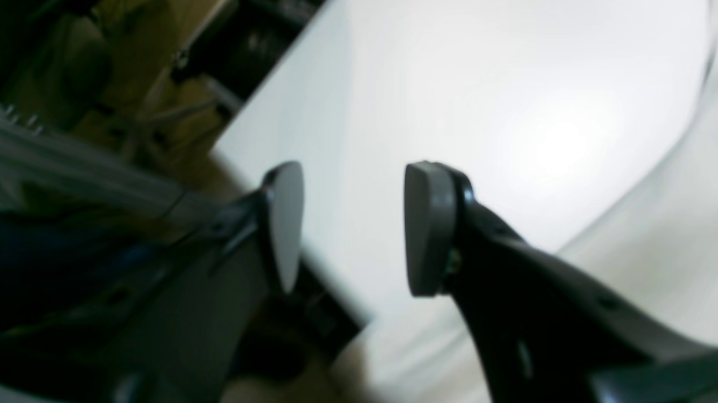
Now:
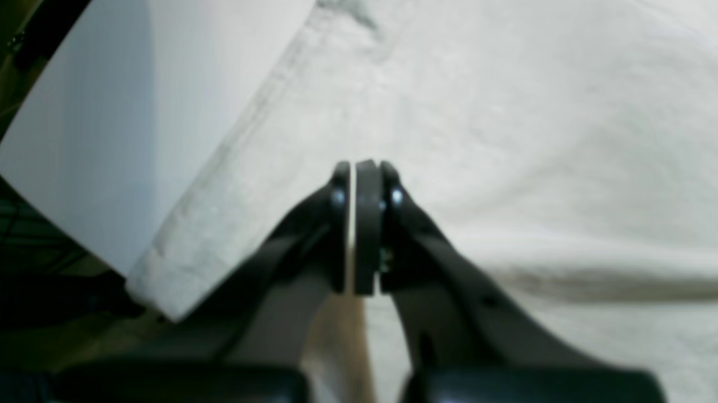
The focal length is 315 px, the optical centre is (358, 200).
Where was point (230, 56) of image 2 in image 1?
[414, 85]
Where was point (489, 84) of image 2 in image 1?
[668, 120]
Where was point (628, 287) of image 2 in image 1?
out of view
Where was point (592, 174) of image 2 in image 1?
out of view
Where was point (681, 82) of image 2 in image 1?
out of view
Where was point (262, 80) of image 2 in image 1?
[442, 105]
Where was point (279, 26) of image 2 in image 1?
[459, 62]
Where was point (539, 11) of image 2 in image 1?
out of view
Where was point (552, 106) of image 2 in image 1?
out of view
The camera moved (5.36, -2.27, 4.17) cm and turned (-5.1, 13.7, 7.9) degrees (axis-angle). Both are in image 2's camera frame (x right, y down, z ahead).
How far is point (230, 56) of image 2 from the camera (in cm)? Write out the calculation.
Match in image 1: (414, 85)
Lens distortion: small
With the camera's turn undone = (414, 85) rotated by (5.1, -13.7, -7.9) degrees = (320, 51)
Parallax in x = 320 − 230 = 90 px
Pixels from centre = 320 − 358 = -38 px
Depth = (focal length × move right − pixels from centre × move ahead) ÷ parallax = (315 × 5.36 − (-38) × 4.17) ÷ 90 = (1688.4 − (-158.46)) ÷ 90 = 1846.86 ÷ 90 = 20.5 cm
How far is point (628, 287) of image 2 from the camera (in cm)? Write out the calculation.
Match in image 1: out of view, so can't triangulate
Depth ≈ 13.9 cm
